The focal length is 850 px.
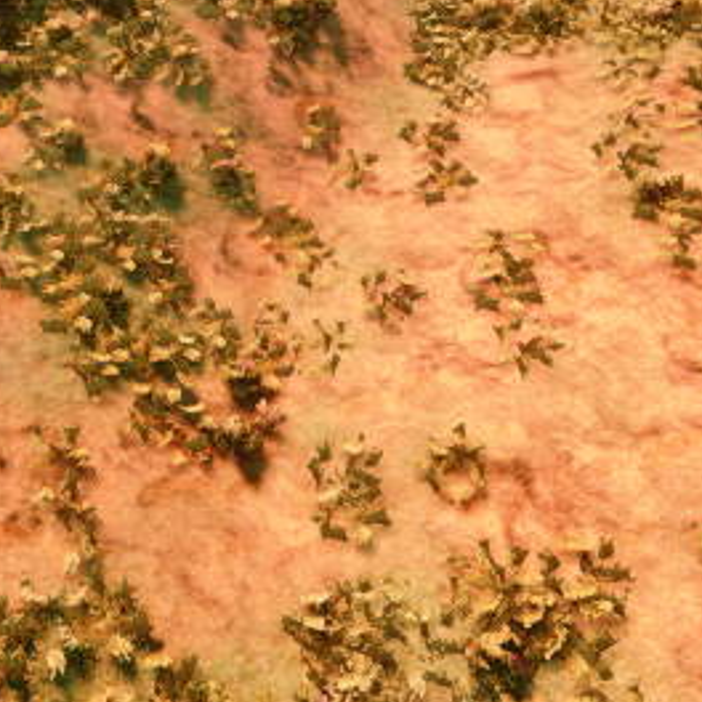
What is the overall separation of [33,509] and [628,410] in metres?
5.90

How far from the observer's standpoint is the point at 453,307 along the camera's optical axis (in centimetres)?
1031

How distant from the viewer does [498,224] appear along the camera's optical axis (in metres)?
10.9

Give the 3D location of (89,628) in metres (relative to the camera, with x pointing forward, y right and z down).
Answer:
(7.57, -2.28, 2.32)

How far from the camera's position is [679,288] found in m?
9.99

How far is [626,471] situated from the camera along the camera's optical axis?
29.6ft

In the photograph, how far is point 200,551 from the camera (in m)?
8.60

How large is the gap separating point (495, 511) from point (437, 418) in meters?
1.12

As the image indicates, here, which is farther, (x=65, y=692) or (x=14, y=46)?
(x=14, y=46)

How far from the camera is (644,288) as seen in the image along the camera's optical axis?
10.1 m

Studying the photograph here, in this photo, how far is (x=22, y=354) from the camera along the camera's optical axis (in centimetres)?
871

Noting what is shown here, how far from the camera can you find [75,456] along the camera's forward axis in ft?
27.3

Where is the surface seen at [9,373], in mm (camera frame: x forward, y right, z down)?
(8502, -3524, 228)

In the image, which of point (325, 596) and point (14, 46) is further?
point (14, 46)

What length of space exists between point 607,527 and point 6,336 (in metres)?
6.16

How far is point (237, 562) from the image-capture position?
344 inches

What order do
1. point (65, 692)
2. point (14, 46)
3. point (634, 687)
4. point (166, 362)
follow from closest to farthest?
point (65, 692) → point (634, 687) → point (166, 362) → point (14, 46)

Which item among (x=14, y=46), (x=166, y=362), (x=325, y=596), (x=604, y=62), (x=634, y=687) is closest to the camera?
(x=634, y=687)

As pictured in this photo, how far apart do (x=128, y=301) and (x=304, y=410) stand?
240 cm

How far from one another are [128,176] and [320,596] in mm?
5469

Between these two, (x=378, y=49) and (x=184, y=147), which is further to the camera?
(x=378, y=49)

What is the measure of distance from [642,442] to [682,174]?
3554 millimetres

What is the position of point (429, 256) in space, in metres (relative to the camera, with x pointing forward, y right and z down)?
(10.76, 0.92, -1.23)
